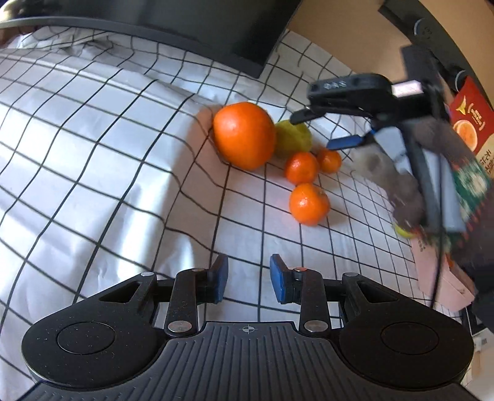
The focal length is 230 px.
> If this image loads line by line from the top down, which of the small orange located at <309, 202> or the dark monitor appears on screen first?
the dark monitor
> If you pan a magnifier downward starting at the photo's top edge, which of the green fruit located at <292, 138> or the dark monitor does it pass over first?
the dark monitor
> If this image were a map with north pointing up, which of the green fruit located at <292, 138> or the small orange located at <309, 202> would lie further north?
the green fruit
